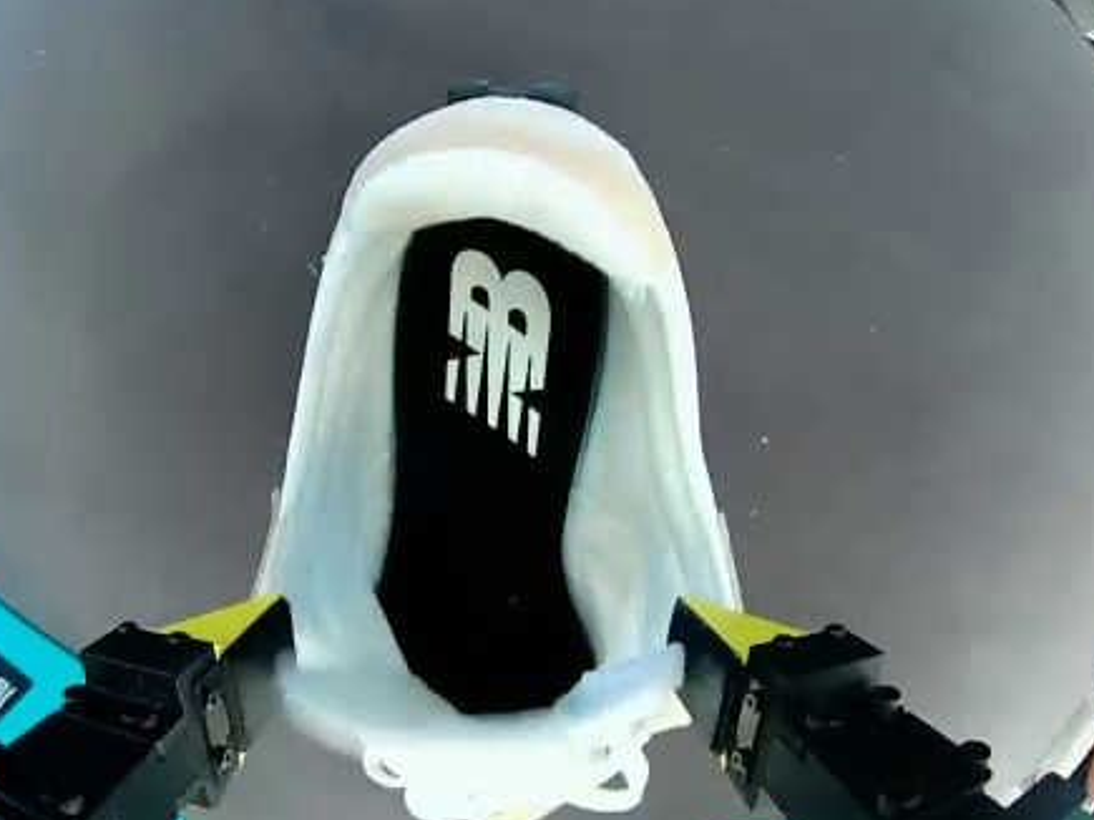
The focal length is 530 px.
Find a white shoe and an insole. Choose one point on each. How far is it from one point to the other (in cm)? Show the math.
White shoe: pixel (496, 516), depth ≈ 16.3 cm
Insole: pixel (501, 310), depth ≈ 14.7 cm
Offset across the image ≈ 6.1 cm
Depth offset = 16.3 - 14.7 = 1.6 cm
Total distance = √(offset across the image² + depth offset²) = √(6.1² + 1.6²) = 6.3 cm
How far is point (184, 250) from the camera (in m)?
0.19
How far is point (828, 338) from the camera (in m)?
0.18
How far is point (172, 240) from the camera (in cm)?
19.2
